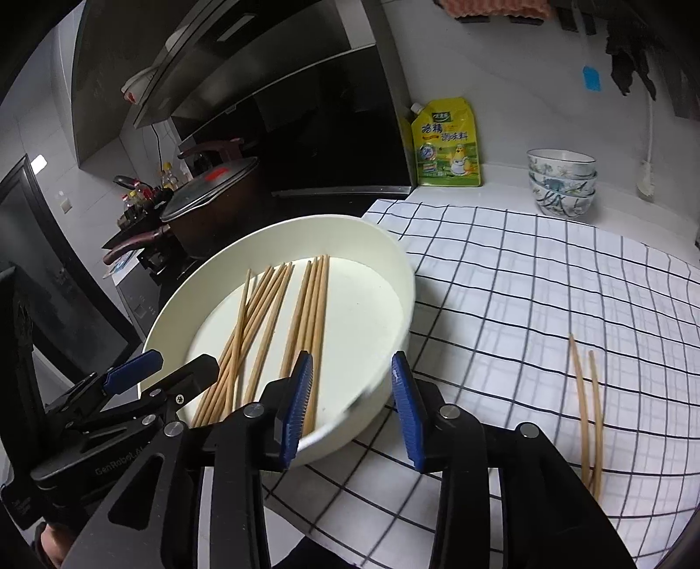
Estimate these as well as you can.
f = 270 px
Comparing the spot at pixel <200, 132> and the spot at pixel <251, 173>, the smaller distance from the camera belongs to the spot at pixel <251, 173>.
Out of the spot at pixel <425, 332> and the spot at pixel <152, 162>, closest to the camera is the spot at pixel <425, 332>.
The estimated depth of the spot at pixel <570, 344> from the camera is 0.186m.
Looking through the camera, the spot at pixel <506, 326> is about 0.227m away.
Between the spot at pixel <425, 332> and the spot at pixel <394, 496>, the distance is 0.152m.
